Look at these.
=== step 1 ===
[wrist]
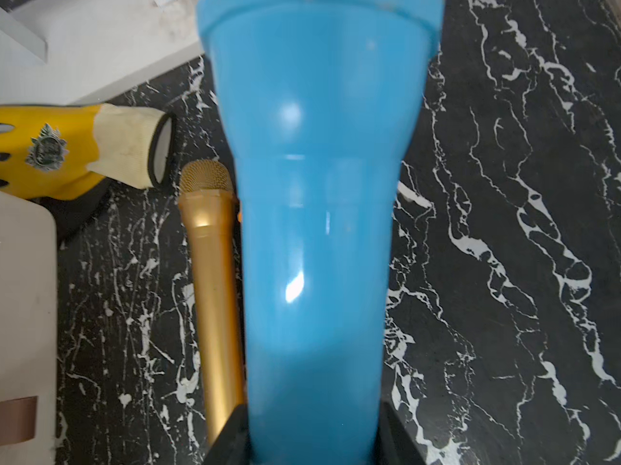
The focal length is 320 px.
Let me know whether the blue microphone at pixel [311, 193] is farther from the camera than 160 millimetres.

No

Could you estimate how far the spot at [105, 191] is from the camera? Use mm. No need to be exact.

Approx. 318 millimetres

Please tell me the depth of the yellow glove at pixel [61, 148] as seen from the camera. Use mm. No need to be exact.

Approx. 317 millimetres

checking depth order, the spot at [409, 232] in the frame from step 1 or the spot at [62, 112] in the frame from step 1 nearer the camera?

The spot at [409, 232] in the frame from step 1

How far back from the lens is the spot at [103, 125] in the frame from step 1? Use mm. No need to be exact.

Approx. 308 millimetres

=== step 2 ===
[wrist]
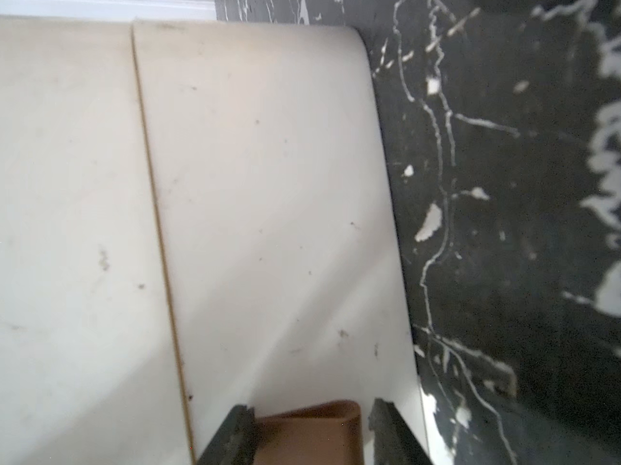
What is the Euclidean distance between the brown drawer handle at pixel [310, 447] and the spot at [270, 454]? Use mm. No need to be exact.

Approx. 11 millimetres

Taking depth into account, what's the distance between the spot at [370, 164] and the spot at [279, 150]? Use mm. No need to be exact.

Approx. 32 millimetres

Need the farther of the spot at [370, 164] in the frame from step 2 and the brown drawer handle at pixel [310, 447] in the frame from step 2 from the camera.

The spot at [370, 164] in the frame from step 2

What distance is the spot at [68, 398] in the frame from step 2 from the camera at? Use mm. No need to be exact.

Approx. 80 millimetres

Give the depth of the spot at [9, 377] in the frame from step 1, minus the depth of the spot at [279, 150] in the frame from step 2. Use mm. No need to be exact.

90 millimetres

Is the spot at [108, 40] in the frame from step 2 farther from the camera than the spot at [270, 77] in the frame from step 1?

Yes

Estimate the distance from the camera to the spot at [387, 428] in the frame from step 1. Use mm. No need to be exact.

Approx. 80 millimetres

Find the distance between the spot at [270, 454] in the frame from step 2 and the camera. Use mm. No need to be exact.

Approx. 87 millimetres

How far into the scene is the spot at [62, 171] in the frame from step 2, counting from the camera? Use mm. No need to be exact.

Approx. 83 millimetres

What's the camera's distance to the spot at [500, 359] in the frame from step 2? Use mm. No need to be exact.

Approx. 77 millimetres

